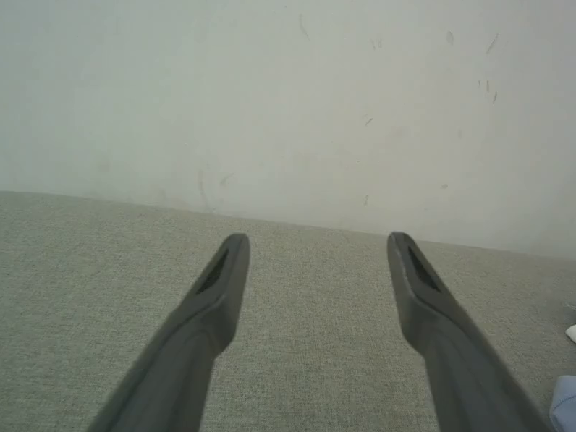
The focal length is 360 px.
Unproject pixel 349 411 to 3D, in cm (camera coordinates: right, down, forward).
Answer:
(3.8, 12.0, 22.3)

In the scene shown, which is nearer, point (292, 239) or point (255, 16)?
point (292, 239)

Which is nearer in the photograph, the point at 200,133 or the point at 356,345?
the point at 356,345

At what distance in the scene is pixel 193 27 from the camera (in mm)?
460

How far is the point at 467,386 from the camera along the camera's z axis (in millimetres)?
61

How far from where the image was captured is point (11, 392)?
215mm

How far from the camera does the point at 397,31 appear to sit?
455 mm

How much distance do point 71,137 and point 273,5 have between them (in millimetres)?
340

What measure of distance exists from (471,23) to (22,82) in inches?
24.17

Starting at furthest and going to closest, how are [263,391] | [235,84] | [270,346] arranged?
[235,84], [270,346], [263,391]

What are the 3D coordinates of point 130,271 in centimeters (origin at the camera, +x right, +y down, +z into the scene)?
(-13.0, 4.6, 31.8)

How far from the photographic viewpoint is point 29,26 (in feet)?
1.518

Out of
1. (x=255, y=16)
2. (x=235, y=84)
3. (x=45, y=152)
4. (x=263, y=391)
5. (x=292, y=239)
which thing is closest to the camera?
(x=263, y=391)

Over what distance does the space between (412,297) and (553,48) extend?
58.1 cm

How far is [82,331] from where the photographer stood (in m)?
0.257

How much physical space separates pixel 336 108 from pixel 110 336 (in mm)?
392

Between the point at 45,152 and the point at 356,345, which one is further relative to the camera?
the point at 45,152

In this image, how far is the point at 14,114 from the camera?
520mm

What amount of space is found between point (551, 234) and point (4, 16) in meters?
0.906

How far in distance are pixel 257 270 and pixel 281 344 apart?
0.093 meters

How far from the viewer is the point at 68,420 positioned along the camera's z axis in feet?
0.671

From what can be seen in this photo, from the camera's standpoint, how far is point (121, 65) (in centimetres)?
48.6

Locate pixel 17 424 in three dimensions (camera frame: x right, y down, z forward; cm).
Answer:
(-13.9, 10.8, 20.1)
